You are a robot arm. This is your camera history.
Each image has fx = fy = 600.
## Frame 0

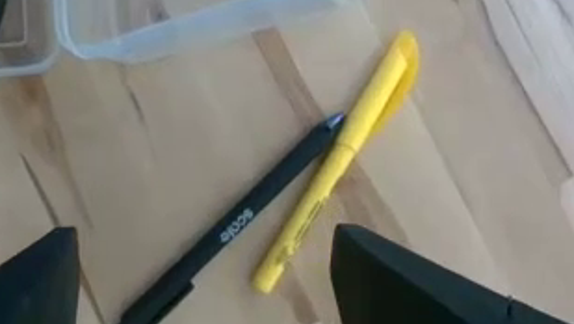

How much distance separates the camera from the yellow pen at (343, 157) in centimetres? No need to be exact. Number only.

28

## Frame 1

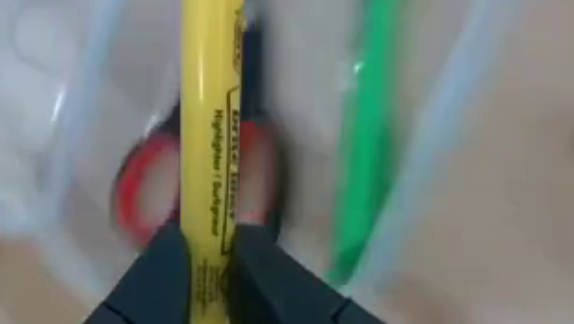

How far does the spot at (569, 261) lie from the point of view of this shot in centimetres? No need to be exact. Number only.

18

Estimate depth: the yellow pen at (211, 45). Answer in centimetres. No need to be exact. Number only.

9

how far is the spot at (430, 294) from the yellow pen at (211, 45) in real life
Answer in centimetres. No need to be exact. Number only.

14

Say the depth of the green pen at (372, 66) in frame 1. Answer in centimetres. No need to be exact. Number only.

21

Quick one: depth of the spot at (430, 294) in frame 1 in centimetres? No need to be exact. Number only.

20

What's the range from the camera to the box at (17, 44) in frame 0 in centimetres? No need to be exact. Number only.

25

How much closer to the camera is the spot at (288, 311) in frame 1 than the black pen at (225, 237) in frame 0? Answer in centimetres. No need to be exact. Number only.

19

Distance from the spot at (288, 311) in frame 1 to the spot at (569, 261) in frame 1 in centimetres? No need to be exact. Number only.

13

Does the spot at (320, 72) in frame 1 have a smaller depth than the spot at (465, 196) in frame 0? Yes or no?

yes

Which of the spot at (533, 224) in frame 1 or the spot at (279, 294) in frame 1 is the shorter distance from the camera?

spot at (279, 294) in frame 1

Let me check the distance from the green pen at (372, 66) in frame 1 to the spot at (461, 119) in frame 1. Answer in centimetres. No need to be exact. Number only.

3

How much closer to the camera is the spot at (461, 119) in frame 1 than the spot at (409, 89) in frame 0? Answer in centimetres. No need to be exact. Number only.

11

